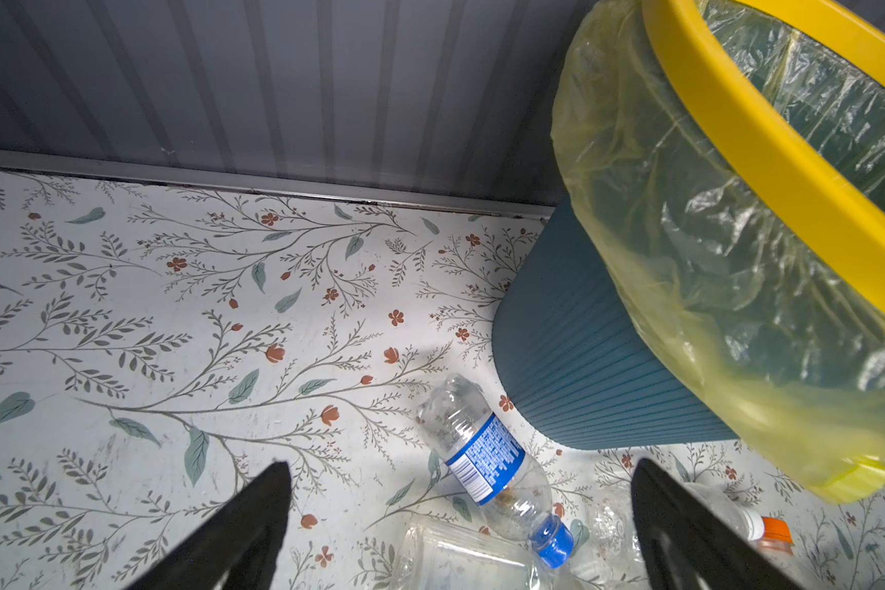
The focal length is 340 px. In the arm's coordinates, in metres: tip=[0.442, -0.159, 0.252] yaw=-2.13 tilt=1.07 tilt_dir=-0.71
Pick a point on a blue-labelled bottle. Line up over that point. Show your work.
Blue-labelled bottle: at (501, 476)
Spot straight below the gripper: (381, 514)
Error right in the picture: about 0.086 m
Error up in the picture: about 0.021 m
Picture right, in the arm's axes = (cos(yaw), sin(yaw)) = (cos(-2.13), sin(-2.13)) = (-0.531, -0.848)
Picture up, in the arm's axes = (-sin(yaw), cos(yaw)) = (0.848, -0.531)
Move = error right * picture right + error up * picture up = 0.086 * (-0.531, -0.848) + 0.021 * (0.848, -0.531) = (-0.028, -0.084) m
Goal = tip + move = (0.442, -0.159) + (-0.028, -0.084) = (0.414, -0.243) m
Length of the move = sqrt((-0.028)^2 + (-0.084)^2) = 0.089 m
Lined up to begin with (within 0.02 m)? 0.089 >= 0.02, so no
